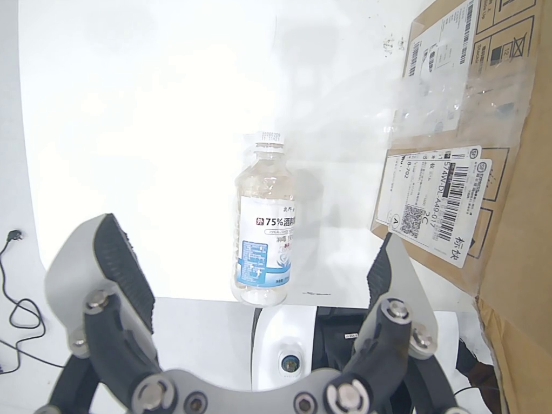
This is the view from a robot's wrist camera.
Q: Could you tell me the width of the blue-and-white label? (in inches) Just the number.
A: 2.0
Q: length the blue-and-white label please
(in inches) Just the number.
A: 3.5
